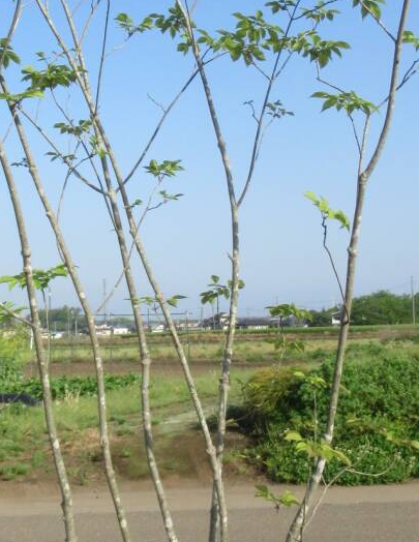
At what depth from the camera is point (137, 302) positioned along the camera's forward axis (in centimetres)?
326

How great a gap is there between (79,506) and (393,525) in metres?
2.30

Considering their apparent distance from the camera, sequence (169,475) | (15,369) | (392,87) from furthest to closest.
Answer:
(15,369) → (169,475) → (392,87)

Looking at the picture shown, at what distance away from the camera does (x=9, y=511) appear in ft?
26.2

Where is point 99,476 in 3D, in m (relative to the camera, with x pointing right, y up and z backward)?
(-0.90, -1.68, -8.88)

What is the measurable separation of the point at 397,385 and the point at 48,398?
23.3 feet

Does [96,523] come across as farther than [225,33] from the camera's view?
Yes

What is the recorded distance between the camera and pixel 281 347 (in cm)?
395

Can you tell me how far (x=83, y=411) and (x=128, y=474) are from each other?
296 centimetres

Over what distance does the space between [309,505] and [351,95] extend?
4.06 ft

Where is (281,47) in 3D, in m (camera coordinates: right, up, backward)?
(0.24, 0.75, -3.61)

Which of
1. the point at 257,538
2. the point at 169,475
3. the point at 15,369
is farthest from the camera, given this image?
the point at 15,369

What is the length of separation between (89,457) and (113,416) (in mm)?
1686

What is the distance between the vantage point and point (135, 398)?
1297 centimetres

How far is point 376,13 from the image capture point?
3402mm

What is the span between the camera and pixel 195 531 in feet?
23.3

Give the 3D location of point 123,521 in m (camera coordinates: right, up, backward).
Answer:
(-0.25, -0.72, -3.14)

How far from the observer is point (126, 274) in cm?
335

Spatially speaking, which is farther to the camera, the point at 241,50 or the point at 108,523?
the point at 108,523

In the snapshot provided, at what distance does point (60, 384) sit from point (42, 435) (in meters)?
6.23

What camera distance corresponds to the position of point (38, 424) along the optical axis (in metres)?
10.5

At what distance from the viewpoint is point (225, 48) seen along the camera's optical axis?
3.55 meters
